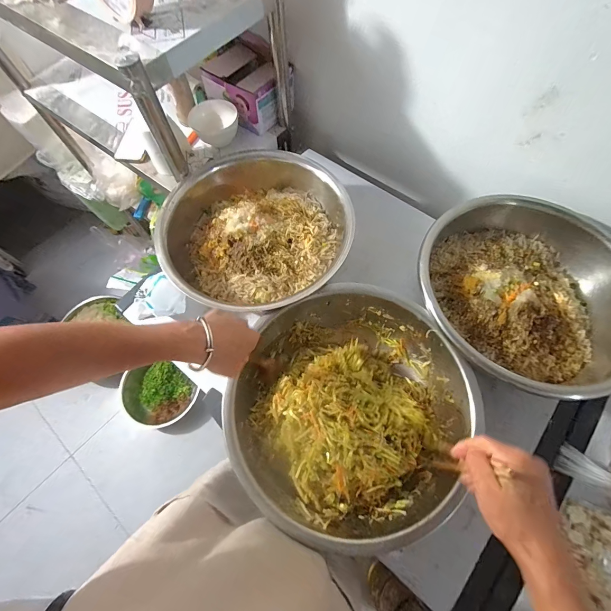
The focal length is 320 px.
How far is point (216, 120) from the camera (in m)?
0.804
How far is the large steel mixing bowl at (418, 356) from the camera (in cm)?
53.8
